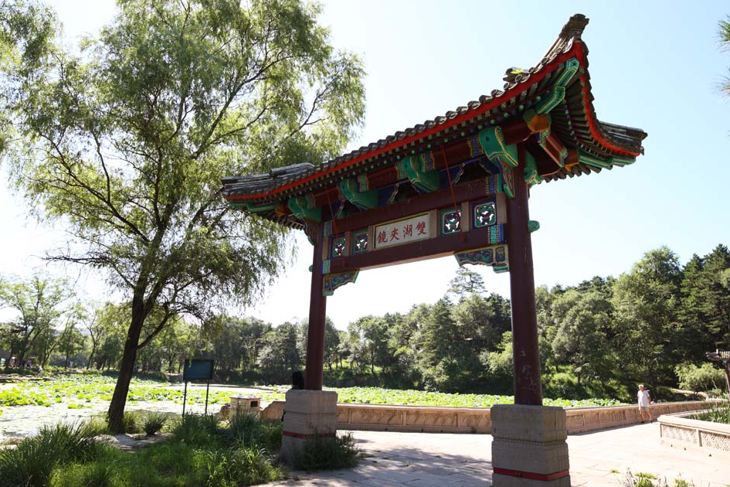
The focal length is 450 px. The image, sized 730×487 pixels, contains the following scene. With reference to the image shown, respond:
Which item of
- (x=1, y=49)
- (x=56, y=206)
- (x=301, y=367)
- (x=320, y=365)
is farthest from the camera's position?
(x=301, y=367)

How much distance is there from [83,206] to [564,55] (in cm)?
1041

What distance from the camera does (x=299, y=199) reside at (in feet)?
25.5

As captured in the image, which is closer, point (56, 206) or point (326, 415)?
point (326, 415)

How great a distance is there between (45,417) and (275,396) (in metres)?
11.8

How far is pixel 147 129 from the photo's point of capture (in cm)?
990

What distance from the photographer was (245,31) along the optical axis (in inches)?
456

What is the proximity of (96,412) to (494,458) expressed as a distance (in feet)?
45.9

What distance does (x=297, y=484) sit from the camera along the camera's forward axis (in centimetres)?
543

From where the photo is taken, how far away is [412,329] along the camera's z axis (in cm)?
4926

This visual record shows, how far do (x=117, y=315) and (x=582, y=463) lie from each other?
1020 cm

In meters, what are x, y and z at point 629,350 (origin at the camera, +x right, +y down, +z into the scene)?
(19.69, 7.96, 33.60)

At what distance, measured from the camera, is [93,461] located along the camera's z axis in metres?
5.20

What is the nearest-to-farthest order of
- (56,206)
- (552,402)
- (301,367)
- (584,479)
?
(584,479) < (56,206) < (552,402) < (301,367)

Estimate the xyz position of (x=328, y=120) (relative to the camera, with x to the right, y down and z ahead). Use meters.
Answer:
(-0.97, -3.31, 12.22)

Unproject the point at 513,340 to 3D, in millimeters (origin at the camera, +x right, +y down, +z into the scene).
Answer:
(1615, 1053, 4926)

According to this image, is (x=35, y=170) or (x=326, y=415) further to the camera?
(x=35, y=170)

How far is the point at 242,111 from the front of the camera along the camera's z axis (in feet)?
39.4

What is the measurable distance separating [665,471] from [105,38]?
43.6ft

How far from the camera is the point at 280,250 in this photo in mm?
11068

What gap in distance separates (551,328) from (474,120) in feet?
136

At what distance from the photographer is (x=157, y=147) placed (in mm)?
9923

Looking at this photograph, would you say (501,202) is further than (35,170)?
No
